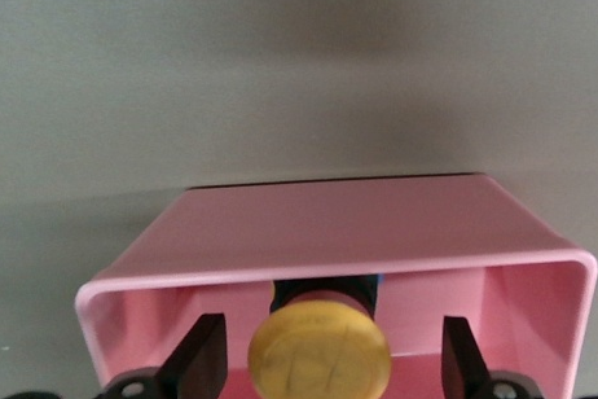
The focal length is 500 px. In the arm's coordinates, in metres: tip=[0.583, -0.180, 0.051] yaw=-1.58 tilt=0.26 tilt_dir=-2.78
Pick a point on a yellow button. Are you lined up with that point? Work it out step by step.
Yellow button: pixel (319, 365)
Going straight down, the gripper lands at: (337, 338)
Gap right in the picture: about -0.006 m
Gap up in the picture: about 0.017 m (measured in the arm's xy plane; from this camera angle, the point appears below the landing spot)
Picture right, in the arm's axes = (cos(yaw), sin(yaw)) = (cos(-1.58), sin(-1.58)) = (-0.009, -1.000)
Picture up, in the arm's axes = (-sin(yaw), cos(yaw)) = (1.000, -0.009)
Move = gap right * picture right + gap up * picture up = -0.006 * (-0.009, -1.000) + 0.017 * (1.000, -0.009) = (0.017, 0.006) m
New position = tip + move = (0.583, -0.180) + (0.017, 0.006) = (0.600, -0.174) m
Length of the move = sqrt(0.017^2 + 0.006^2) = 0.018 m
Lined up (within 0.02 m)? 0.018 < 0.02, so yes
